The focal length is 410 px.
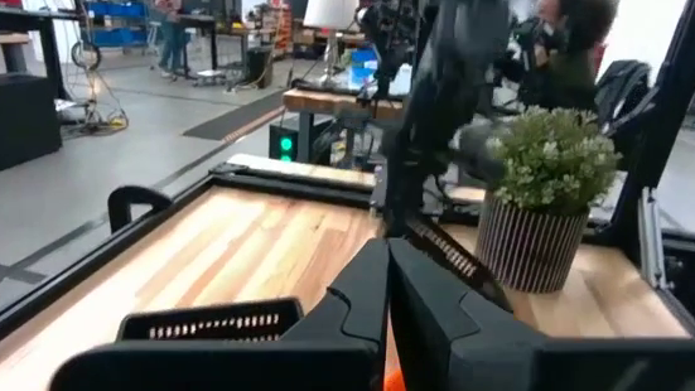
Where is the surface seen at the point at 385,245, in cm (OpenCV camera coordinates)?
(0.9, 1.2, 10.0)

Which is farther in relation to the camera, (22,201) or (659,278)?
(22,201)

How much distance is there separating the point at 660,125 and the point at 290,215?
59.0 centimetres

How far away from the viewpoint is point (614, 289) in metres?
0.565

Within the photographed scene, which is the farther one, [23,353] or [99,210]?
[99,210]

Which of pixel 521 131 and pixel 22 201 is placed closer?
pixel 521 131

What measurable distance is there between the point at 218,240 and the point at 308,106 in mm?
1230

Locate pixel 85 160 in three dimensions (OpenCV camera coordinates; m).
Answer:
(-1.946, -0.258, 3.037)

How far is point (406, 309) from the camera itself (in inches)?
3.30

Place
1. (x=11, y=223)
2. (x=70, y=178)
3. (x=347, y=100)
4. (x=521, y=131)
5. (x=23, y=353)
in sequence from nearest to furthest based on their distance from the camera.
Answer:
(x=23, y=353) → (x=521, y=131) → (x=347, y=100) → (x=11, y=223) → (x=70, y=178)

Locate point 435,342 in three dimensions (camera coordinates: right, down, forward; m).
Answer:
(0.015, 0.024, 0.067)

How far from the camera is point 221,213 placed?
682 mm

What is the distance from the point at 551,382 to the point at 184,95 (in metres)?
5.615

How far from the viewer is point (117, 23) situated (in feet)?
15.660

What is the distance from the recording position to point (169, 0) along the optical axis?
474.3 centimetres

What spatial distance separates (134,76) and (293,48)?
7.224 ft

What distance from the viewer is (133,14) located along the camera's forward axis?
4886 mm

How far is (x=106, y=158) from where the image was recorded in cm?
312.2

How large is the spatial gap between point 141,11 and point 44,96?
2.489 m

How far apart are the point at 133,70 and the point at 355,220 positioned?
231.40 inches

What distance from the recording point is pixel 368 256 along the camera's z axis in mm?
92

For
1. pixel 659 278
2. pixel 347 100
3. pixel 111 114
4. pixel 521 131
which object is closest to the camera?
pixel 521 131

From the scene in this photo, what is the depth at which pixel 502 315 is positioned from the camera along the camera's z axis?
0.065 meters
